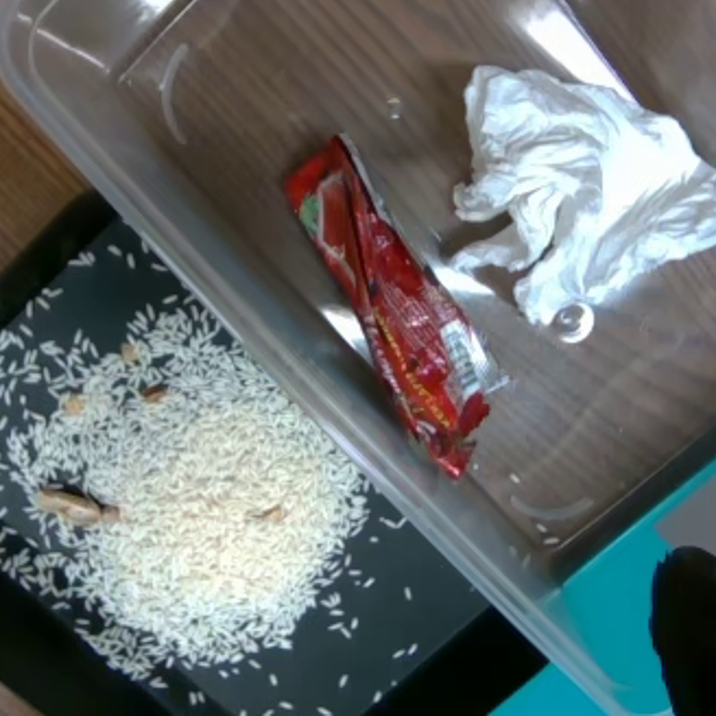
**Question:** If the white tissue at (601,182) tows the crinkled red snack wrapper at (435,367) behind it, which way is the pair heading in the image, right or left? Return JSON.
**Answer:** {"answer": "right"}

**Question:** Which side of the crinkled red snack wrapper at (435,367), left or right from the camera's view, is farther from the white tissue at (601,182) for a hand to reach in? Return JSON.
**Answer:** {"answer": "left"}

